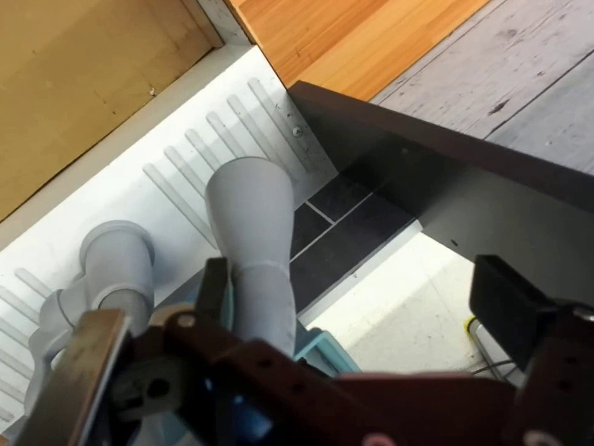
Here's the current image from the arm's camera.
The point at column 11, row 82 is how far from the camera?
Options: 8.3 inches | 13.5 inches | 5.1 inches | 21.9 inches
13.5 inches
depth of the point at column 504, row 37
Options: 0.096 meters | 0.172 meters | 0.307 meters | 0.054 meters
0.307 meters
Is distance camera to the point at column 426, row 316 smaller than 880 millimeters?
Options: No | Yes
No
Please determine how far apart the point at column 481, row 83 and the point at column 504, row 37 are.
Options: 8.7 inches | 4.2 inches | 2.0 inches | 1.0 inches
2.0 inches
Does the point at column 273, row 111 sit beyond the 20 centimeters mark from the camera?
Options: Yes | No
Yes
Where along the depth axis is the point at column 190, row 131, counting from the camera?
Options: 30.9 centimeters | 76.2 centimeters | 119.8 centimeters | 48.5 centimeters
30.9 centimeters
